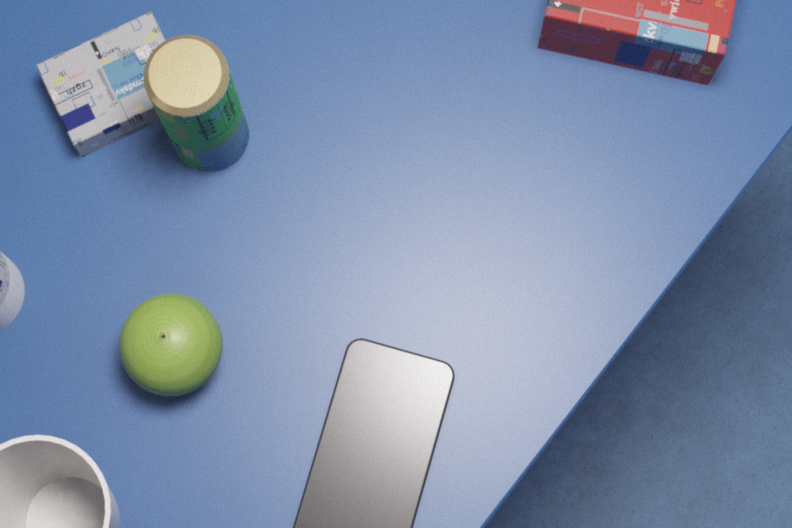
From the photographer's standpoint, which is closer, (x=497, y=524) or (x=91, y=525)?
(x=91, y=525)

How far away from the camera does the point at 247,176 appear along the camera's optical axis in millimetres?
1089

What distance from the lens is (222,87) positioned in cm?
96.4

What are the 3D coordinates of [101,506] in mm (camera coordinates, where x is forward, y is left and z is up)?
(1036, 195, -161)

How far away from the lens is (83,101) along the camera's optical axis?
106.9cm

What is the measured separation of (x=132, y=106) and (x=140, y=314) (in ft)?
0.50

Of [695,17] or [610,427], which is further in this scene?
[610,427]

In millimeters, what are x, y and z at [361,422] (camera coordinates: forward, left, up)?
(1042, 23, -106)

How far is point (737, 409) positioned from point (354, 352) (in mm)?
853

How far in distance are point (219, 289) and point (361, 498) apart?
0.17m

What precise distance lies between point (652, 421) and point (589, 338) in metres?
0.75

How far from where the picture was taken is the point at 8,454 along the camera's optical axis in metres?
0.96

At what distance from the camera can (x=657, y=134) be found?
43.00 inches

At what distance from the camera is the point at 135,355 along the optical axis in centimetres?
100.5

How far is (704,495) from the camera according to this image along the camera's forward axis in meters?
1.77

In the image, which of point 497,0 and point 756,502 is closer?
point 497,0

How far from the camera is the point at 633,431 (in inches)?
70.24
